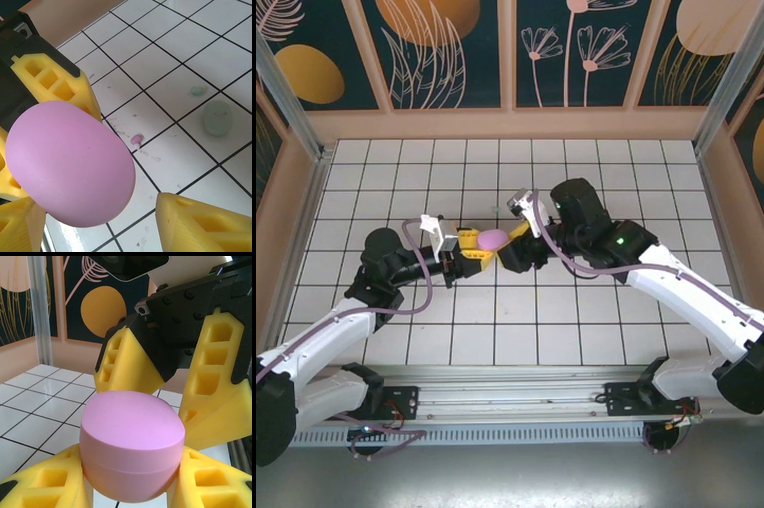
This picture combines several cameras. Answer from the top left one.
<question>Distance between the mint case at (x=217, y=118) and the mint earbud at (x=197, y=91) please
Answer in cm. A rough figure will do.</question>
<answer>7 cm</answer>
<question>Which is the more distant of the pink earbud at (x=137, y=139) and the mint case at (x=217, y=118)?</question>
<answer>the pink earbud</answer>
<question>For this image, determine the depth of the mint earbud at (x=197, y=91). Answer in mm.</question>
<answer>383 mm</answer>
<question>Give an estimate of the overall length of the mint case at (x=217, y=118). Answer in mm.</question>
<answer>62 mm</answer>
